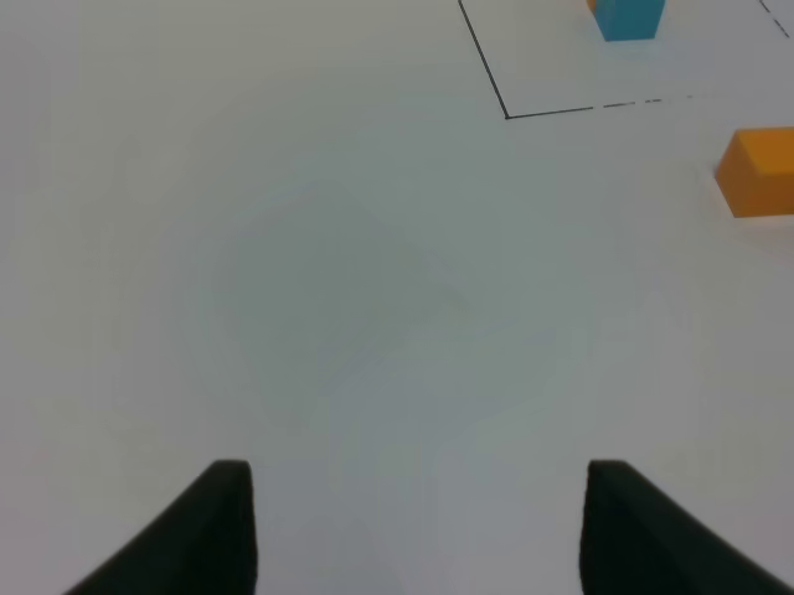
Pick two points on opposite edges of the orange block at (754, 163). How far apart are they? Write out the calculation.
Actual size: about 4.3 cm
Opposite edges: (754, 129), (754, 216)
Apparent size = 216 - 129 = 87 px
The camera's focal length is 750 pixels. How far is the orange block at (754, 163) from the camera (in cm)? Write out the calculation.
Distance = focal length * actual size / apparent size = 750 * 4.3 / 87 = 37.1 cm
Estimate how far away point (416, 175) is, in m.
0.41
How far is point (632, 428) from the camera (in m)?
0.30
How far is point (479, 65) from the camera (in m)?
0.47
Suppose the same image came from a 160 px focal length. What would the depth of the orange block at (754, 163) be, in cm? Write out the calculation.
Distance = focal length * actual size / apparent size = 160 * 4.3 / 87 = 7.9 cm
